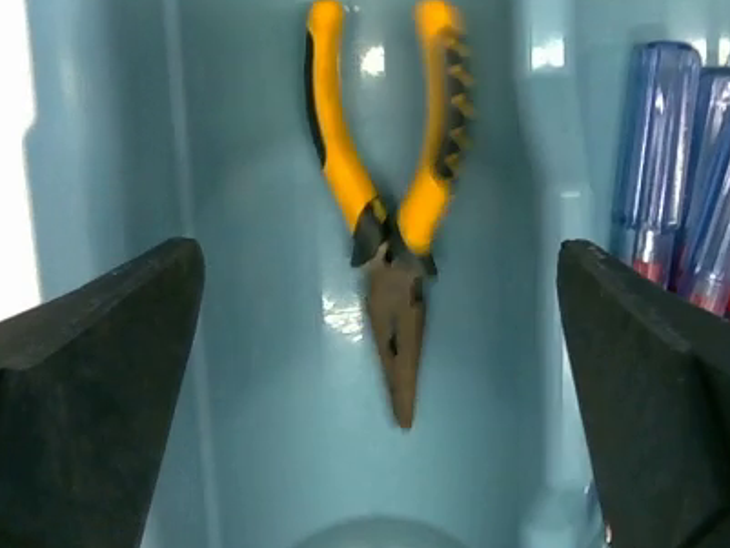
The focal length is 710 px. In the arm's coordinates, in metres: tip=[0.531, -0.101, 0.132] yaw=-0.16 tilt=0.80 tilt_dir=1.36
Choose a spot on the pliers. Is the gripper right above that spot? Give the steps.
Pliers: at (390, 246)
Where the gripper would land: (376, 197)
Error right in the picture ≈ 0.005 m
Error up in the picture ≈ -0.018 m
Picture right, in the arm's axes = (cos(yaw), sin(yaw)) = (cos(-0.16), sin(-0.16)) = (0.987, -0.159)
Picture up, in the arm's axes = (-sin(yaw), cos(yaw)) = (0.159, 0.987)
Move = error right × picture right + error up × picture up = 0.005 × (0.987, -0.159) + (-0.018) × (0.159, 0.987) = (0.002, -0.019) m
Target = tip + move = (0.531, -0.101) + (0.002, -0.019) = (0.533, -0.120) m
Length of the move = √(0.002² + (-0.019)²) = 0.019 m
Lined up (within 0.02 m)? 0.019 < 0.02, so yes
